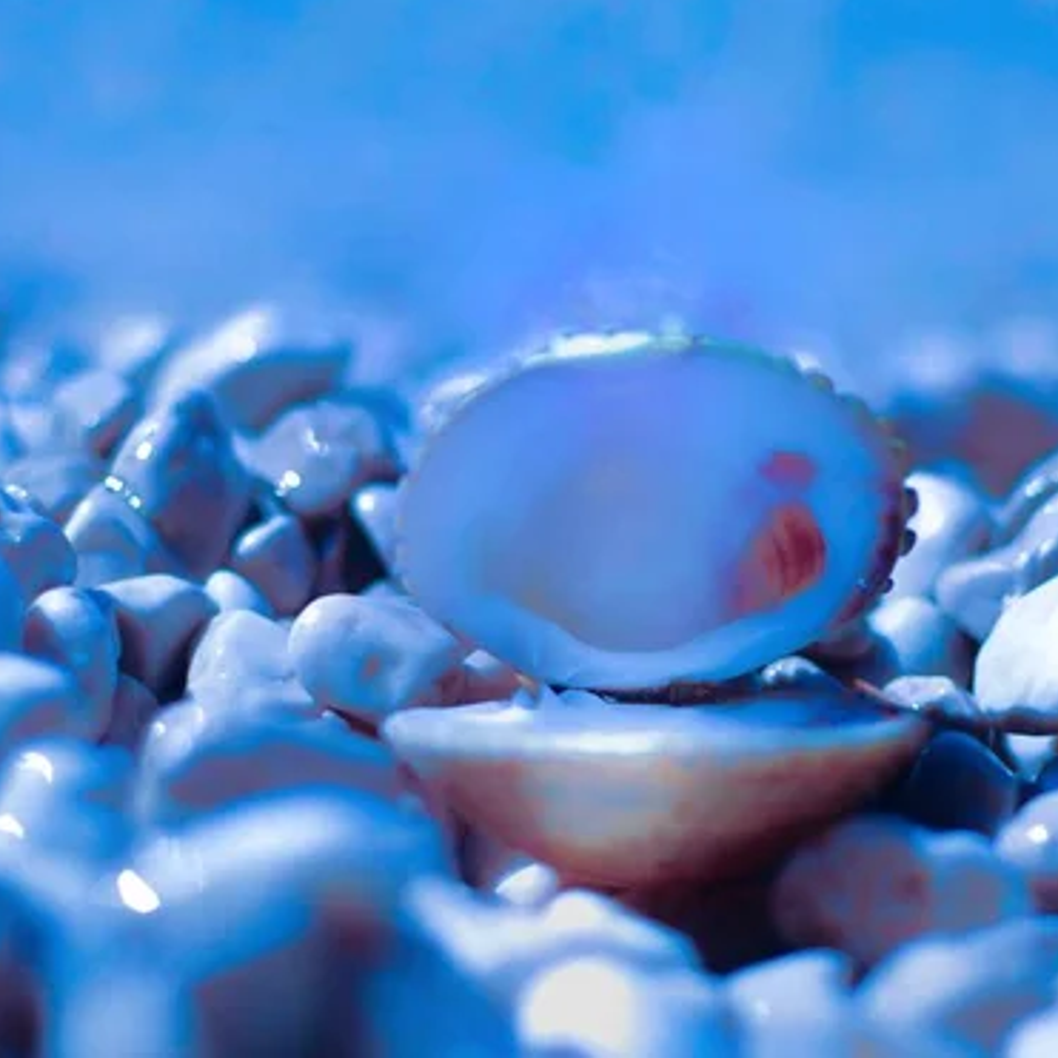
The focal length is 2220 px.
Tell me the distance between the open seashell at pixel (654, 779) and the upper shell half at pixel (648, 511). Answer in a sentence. distance from the open seashell at pixel (654, 779) to the upper shell half at pixel (648, 511) is roughly 4.1cm
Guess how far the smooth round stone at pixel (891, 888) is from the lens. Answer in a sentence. From the viewpoint of this photo, the smooth round stone at pixel (891, 888) is 16.5cm away.
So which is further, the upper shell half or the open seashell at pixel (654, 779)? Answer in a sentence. Of the two, the upper shell half and the open seashell at pixel (654, 779), the farther is the upper shell half.
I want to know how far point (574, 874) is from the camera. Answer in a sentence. The estimated depth of point (574, 874) from the camera is 17.2cm.
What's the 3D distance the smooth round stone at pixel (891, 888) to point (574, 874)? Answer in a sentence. Going straight from the smooth round stone at pixel (891, 888) to point (574, 874) covers 2.5cm.
